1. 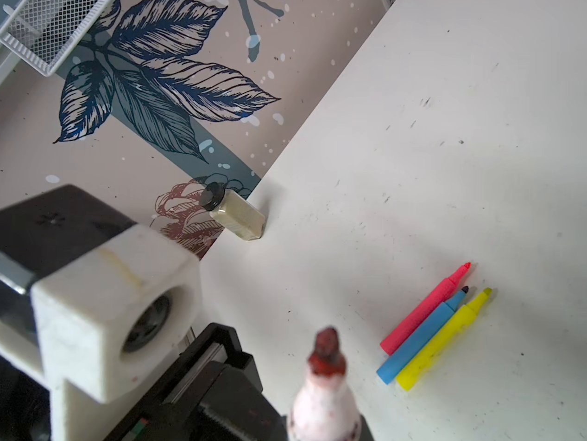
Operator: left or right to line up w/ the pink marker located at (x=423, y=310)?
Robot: right
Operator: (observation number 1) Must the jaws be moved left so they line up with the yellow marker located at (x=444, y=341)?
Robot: no
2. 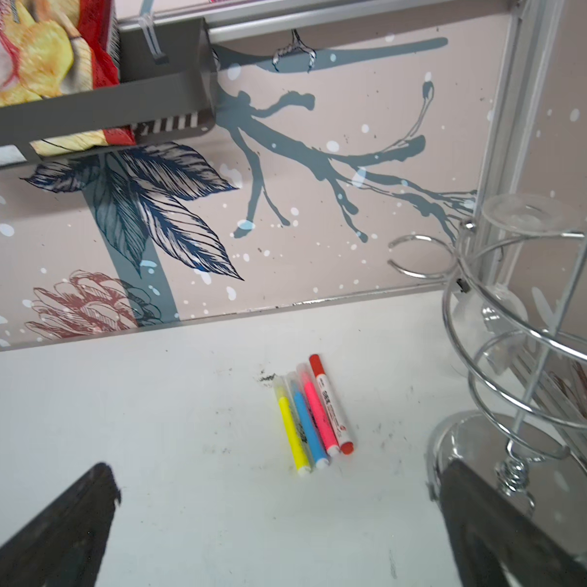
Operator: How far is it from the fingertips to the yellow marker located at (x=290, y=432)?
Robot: around 33.3 centimetres
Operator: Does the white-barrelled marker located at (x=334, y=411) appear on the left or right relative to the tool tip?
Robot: right
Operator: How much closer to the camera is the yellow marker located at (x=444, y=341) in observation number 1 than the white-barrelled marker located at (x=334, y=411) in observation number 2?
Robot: 12.4 centimetres
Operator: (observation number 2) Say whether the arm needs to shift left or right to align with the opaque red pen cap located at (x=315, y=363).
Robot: right
